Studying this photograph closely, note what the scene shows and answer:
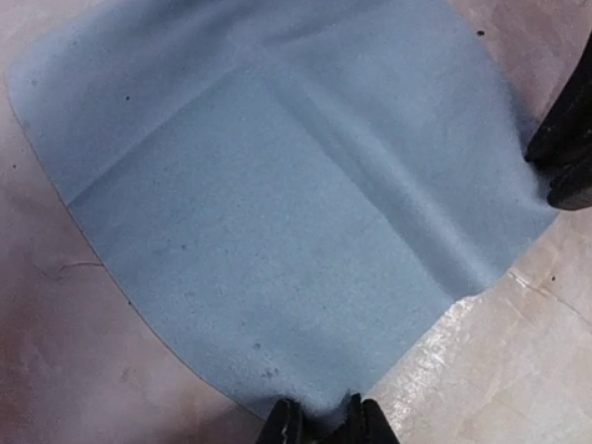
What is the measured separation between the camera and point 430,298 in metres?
0.109

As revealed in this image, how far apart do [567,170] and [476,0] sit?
7.0cm

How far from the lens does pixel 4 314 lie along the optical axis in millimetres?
97

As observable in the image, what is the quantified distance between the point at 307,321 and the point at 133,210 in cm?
5.1

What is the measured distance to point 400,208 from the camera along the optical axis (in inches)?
4.41

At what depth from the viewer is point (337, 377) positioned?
10.2cm

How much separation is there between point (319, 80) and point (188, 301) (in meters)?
0.068

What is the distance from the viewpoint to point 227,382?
100mm

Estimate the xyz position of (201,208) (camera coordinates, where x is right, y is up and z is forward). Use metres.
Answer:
(-0.023, 0.003, 0.107)

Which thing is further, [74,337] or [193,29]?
[193,29]

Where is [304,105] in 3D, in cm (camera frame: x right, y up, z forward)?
(0.2, 3.1, 11.6)

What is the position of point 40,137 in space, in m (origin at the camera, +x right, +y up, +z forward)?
(-0.071, 0.022, 0.107)

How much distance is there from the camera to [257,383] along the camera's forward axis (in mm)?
100

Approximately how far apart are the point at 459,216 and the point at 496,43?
0.065 metres

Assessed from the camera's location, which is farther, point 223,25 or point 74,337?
point 223,25

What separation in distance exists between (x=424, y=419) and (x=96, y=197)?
10.1 cm

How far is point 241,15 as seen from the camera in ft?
0.395

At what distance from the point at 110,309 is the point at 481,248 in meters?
0.098

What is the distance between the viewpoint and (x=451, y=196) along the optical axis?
0.114 meters

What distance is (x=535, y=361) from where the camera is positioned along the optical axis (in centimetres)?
10.7

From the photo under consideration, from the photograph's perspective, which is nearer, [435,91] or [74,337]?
[74,337]
